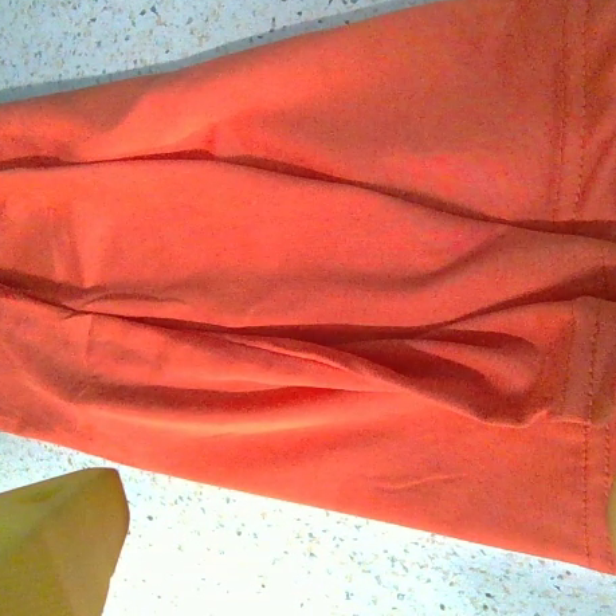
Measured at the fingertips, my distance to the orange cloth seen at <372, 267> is 0.11 m.
